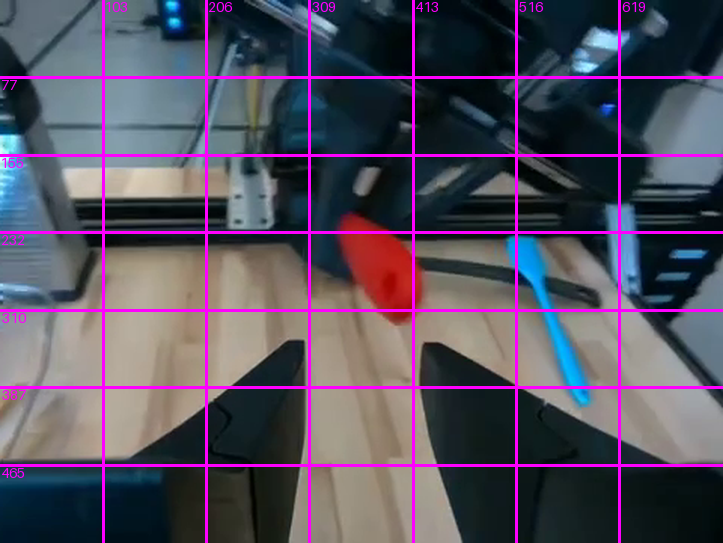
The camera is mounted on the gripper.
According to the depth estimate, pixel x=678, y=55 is 0.493 meters from the camera.
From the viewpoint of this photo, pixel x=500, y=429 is 0.070 meters away.
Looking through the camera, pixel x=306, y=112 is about 0.472 meters away.
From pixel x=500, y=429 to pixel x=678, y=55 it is 0.558 meters.
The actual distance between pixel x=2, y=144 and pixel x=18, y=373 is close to 0.190 meters.
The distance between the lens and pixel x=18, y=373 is 0.390 meters.
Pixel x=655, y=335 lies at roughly 0.528 meters from the camera.
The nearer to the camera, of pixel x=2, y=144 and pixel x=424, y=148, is pixel x=424, y=148.
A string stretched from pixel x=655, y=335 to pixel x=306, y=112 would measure 0.424 meters.
